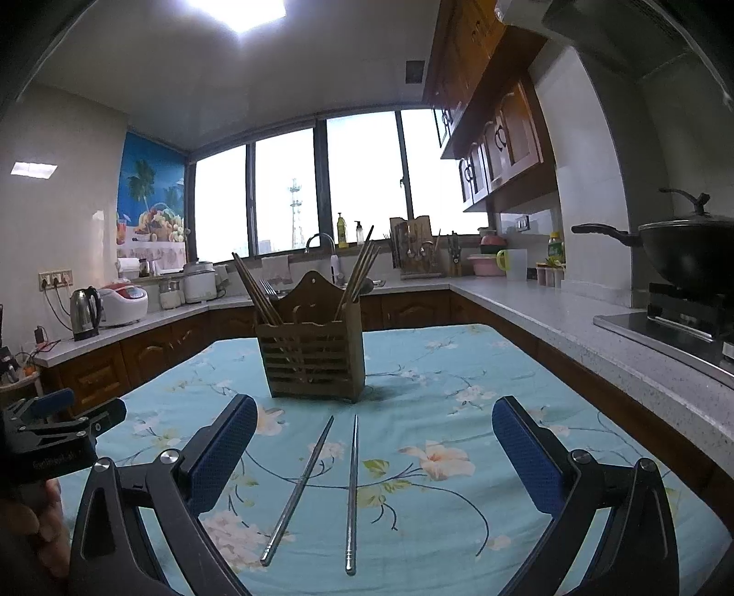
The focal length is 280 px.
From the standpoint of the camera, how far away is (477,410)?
0.991 feet

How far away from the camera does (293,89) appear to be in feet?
4.730

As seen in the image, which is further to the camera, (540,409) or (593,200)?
(593,200)

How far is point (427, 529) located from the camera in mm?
150

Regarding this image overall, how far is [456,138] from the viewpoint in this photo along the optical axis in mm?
1438

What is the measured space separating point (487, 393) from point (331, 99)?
2215 millimetres

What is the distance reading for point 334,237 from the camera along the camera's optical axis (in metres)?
1.974

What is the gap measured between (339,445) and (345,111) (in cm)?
235.1

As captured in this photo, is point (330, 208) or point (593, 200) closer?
point (593, 200)

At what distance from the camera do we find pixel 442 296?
4.446 ft

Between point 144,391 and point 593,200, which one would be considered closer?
point 144,391

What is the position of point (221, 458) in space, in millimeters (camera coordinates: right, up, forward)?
(-48, -46, 72)

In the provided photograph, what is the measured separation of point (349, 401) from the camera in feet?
1.190

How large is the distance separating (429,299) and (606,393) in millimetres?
1121

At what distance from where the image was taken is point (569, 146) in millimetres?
604

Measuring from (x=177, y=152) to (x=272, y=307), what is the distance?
2499 mm

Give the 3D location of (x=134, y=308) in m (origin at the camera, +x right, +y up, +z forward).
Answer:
(-1.102, 0.029, 0.966)

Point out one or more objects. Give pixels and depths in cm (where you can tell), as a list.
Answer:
- blue floral tablecloth [459, 385]: 37.1 cm
- slatted wooden utensil holder [314, 362]: 36.2 cm
- black wok [688, 250]
